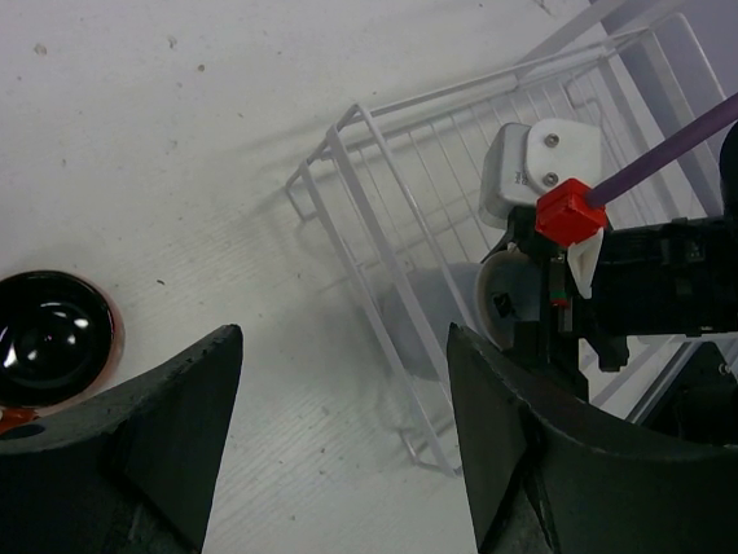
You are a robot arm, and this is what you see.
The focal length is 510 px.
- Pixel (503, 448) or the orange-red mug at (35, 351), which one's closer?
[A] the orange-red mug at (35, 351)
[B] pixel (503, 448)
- B
